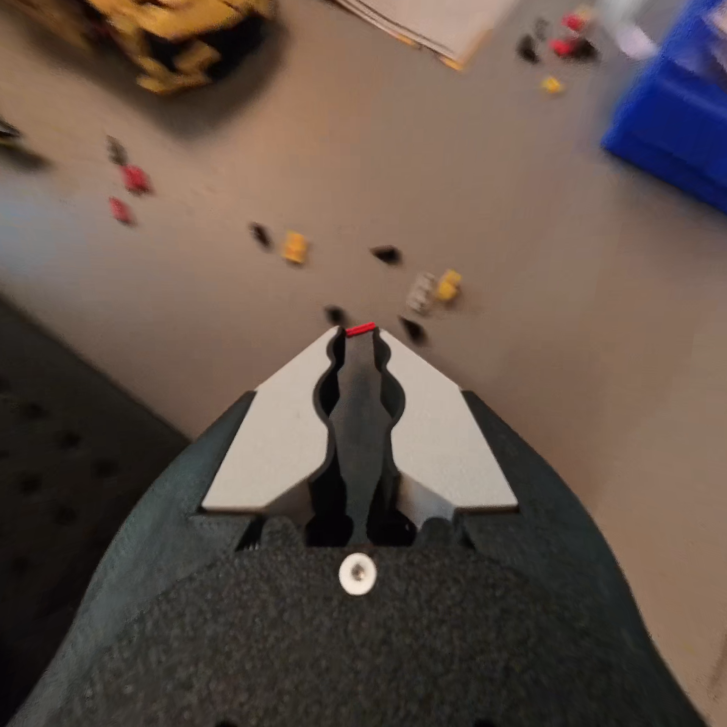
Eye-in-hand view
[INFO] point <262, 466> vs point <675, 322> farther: point <675, 322>
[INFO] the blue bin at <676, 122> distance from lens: 15.9 centimetres
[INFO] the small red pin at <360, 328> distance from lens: 16.9 centimetres
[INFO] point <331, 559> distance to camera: 5.1 centimetres
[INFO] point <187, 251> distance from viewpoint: 17.8 centimetres
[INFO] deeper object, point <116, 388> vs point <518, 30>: point <518, 30>
